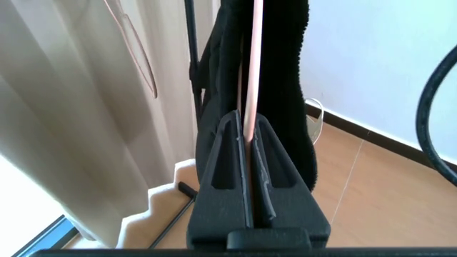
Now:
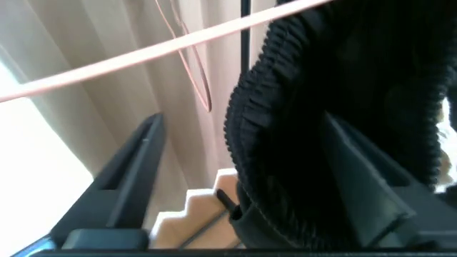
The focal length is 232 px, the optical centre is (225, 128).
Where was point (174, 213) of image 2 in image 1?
[138, 215]
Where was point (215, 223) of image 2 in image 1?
[182, 215]
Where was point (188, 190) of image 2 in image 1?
[148, 190]
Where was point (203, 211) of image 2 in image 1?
[168, 206]
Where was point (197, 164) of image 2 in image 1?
[154, 161]
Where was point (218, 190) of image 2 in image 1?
[179, 183]
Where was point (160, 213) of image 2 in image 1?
[124, 218]
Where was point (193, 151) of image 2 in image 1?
[148, 148]
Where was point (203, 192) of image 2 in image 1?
[164, 188]
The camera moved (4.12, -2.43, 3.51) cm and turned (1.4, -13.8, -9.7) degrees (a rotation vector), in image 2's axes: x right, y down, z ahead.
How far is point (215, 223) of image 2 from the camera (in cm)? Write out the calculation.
Match in image 1: (182, 215)
Lens distortion: small
Without the rotation = (182, 215) rotated by (-1.4, 13.8, 9.7) degrees = (224, 216)
Disparity in x = 224 - 215 = 9 px, too small to triangulate
Depth by eye ≈ 112.6 cm
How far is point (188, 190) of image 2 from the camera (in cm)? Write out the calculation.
Match in image 1: (148, 190)
Lens distortion: small
Without the rotation = (148, 190) rotated by (-1.4, 13.8, 9.7) degrees = (197, 184)
Disparity in x = 197 - 188 = 9 px, too small to triangulate
Depth by eye ≈ 112.0 cm
